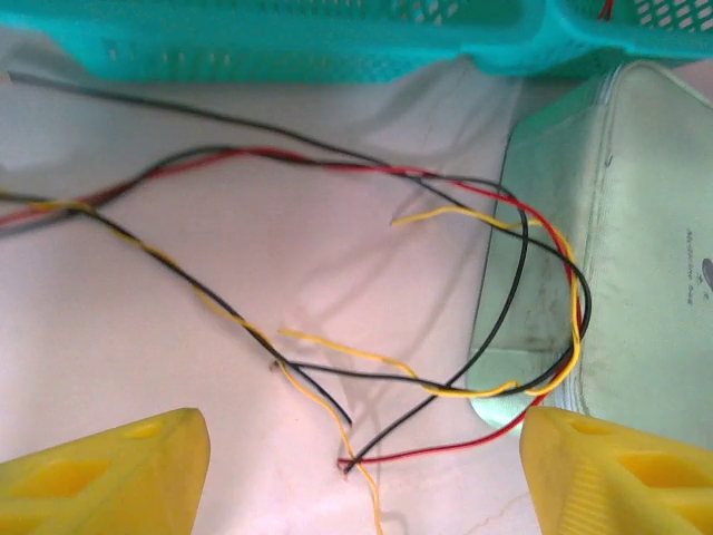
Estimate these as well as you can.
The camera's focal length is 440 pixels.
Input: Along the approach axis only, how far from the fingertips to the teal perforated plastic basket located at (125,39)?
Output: Approx. 10.5 cm
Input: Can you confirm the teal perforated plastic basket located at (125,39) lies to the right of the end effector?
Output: Nope
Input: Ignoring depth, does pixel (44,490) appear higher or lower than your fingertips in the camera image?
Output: Lower
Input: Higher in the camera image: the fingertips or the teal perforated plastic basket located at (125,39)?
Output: The teal perforated plastic basket located at (125,39)
